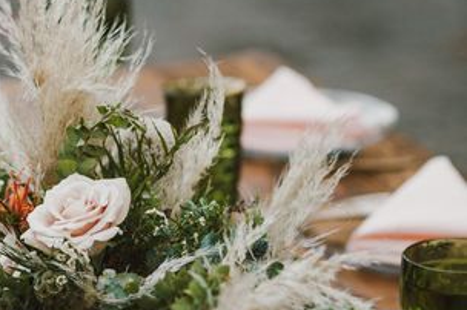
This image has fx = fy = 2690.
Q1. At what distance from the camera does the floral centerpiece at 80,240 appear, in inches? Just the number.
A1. 65.0

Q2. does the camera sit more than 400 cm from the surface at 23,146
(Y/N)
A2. N.

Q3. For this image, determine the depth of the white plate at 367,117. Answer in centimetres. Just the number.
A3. 234.2

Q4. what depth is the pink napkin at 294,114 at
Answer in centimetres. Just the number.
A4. 230.0

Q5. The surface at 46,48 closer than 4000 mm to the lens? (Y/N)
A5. Y.

